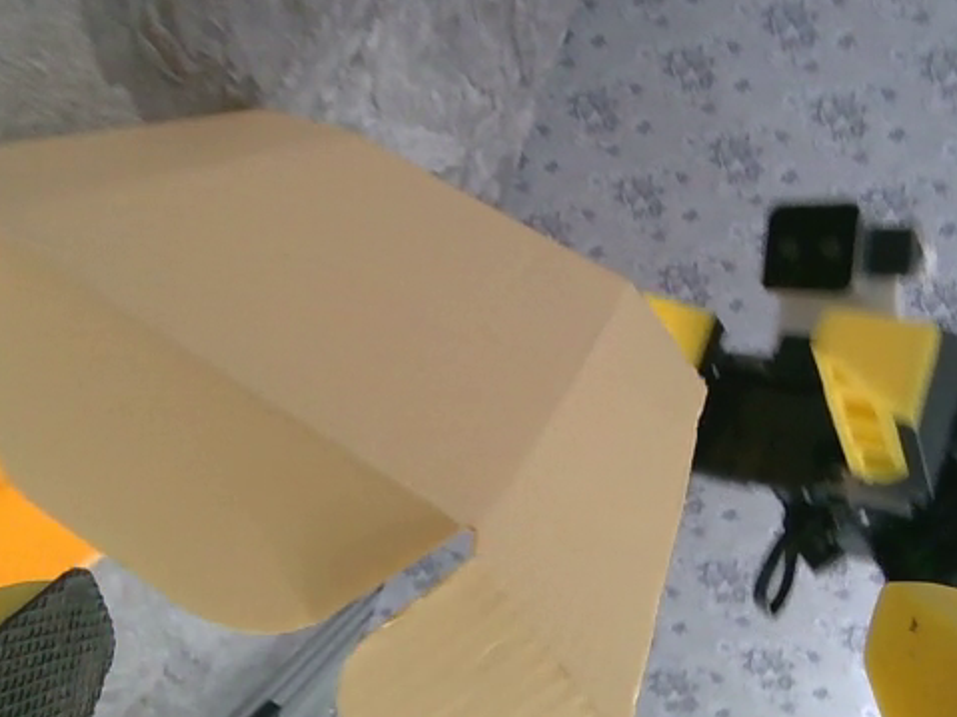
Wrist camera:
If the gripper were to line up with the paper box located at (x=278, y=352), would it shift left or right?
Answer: Left, I think.
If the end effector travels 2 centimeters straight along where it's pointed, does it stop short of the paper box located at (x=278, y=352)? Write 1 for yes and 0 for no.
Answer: 1
